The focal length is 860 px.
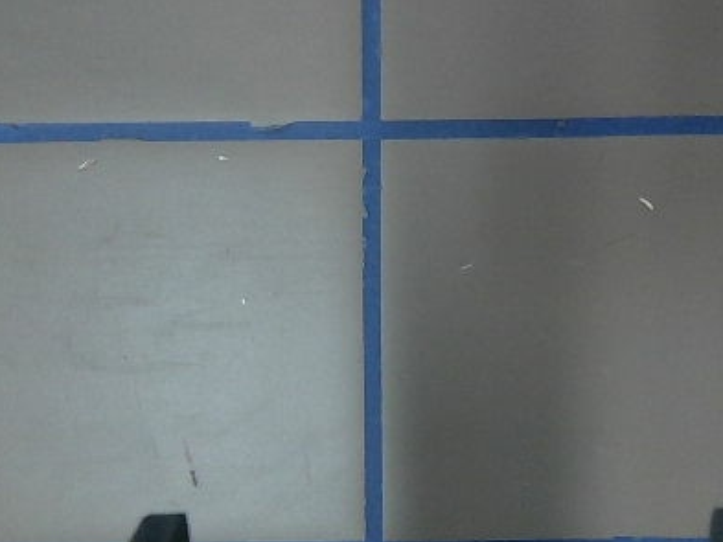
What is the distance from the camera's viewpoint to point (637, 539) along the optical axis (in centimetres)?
48.4

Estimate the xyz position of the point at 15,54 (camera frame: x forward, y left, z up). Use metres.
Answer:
(0.462, 0.181, 0.113)

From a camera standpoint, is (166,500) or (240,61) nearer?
(240,61)

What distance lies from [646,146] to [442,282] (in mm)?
130

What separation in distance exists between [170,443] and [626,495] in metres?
0.261

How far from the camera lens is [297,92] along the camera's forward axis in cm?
46.0

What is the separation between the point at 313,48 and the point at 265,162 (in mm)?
64

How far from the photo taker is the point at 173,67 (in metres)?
0.460

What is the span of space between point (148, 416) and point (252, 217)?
128 mm

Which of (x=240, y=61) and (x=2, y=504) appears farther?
(x=2, y=504)

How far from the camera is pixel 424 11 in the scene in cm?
45.3

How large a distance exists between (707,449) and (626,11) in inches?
9.58

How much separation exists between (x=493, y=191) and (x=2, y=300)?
10.83 inches

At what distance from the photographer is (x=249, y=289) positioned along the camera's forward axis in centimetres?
47.3

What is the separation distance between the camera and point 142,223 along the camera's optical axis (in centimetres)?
47.1

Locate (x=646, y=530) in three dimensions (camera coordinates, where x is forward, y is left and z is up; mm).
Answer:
(483, -164, -149)

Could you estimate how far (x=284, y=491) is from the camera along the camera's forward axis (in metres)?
0.487

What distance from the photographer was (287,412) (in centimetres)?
48.1

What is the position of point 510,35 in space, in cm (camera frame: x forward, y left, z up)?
(45.3, -7.8, 12.2)

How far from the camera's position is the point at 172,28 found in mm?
458
